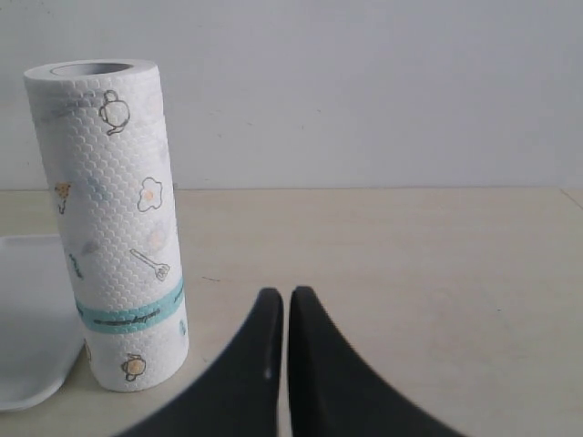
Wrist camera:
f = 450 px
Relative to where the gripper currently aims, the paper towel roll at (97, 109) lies 4.5 in to the left and 1.1 in up.
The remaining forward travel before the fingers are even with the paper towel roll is 6.8 in.
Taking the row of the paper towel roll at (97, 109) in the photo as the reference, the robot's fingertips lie below it.
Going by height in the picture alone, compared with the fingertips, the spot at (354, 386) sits lower.
